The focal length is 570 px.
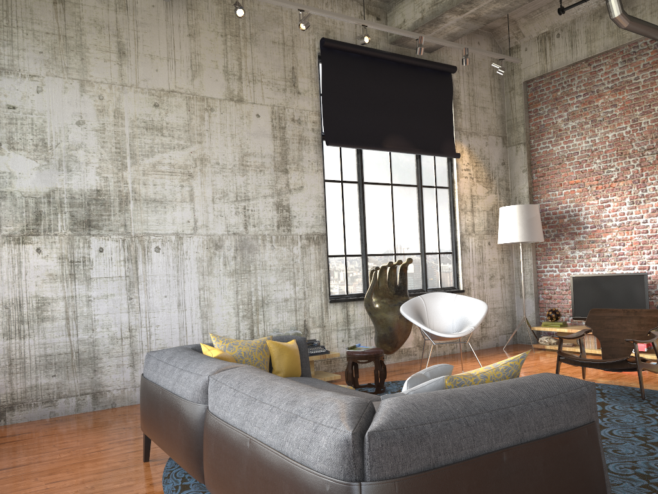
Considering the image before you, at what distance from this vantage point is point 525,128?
9.42m

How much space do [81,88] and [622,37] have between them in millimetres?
7150

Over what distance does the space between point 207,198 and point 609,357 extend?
4.82 metres

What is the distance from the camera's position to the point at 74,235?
5.98m

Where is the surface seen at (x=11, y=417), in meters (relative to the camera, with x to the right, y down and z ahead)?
(-3.12, 1.50, 5.60)

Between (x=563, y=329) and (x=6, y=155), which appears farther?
(x=563, y=329)

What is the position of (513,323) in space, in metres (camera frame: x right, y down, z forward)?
(3.11, 0.99, 9.62)

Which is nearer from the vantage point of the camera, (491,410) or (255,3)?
(491,410)

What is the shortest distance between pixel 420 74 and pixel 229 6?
310cm

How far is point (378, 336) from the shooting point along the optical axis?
24.4 feet

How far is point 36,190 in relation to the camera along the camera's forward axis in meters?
5.79

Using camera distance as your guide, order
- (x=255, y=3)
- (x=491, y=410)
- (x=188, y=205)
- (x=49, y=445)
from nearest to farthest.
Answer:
1. (x=491, y=410)
2. (x=49, y=445)
3. (x=188, y=205)
4. (x=255, y=3)

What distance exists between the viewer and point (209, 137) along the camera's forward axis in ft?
22.4

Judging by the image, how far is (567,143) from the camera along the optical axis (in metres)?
8.88

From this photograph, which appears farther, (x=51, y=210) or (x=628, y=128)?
(x=628, y=128)

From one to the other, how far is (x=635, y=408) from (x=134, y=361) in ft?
16.4

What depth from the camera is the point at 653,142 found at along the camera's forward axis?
7.78 meters

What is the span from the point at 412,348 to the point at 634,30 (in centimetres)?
496

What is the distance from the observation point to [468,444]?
1994 millimetres

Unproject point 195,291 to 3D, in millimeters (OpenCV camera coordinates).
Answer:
(-1559, 300, 6657)

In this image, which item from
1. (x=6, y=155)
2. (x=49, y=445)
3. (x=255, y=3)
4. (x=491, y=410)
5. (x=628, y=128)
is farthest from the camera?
(x=628, y=128)

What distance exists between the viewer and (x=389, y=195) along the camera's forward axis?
8.42 meters

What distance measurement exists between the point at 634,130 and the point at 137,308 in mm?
7033
